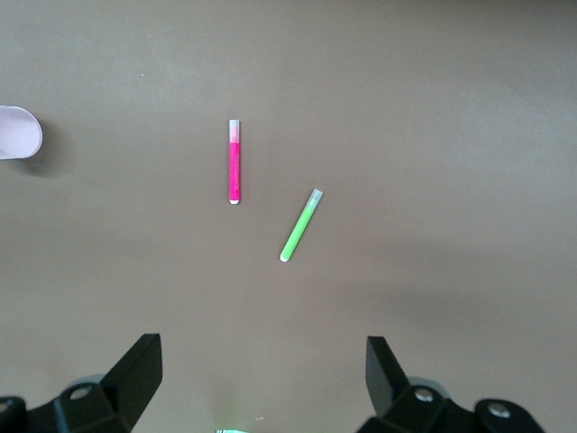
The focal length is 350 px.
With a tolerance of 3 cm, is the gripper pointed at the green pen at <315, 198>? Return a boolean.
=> false
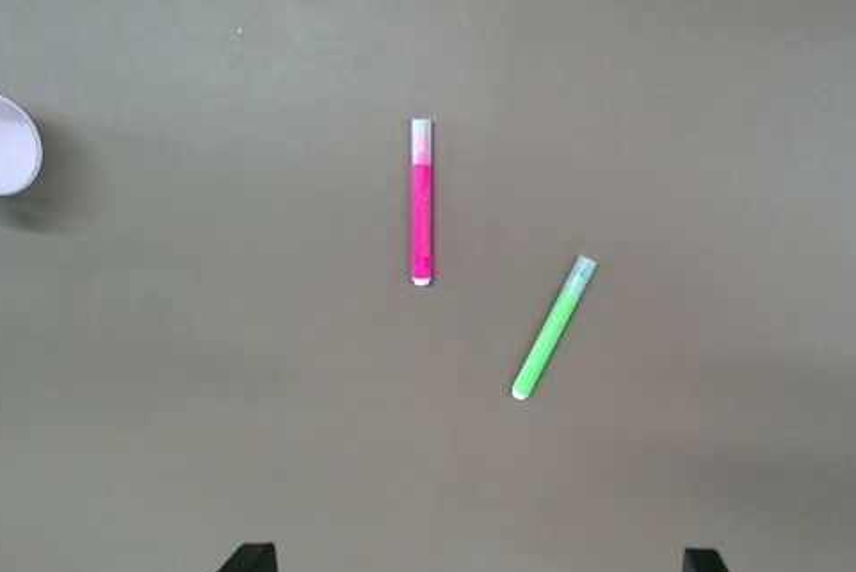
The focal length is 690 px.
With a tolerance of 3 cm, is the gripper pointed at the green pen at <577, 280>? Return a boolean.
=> false
